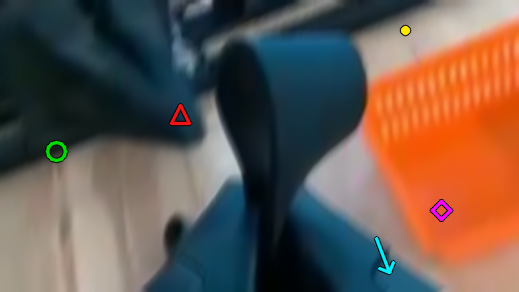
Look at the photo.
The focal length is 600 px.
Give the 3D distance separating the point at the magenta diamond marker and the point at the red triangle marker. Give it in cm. 23.0cm.
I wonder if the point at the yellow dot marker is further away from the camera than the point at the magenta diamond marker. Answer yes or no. Yes.
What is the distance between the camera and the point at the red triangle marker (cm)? 19.1cm.
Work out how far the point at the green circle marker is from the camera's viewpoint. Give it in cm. 47.4cm.
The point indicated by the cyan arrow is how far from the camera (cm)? 7.2cm.
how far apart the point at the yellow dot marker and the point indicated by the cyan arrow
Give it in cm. 40.4cm.
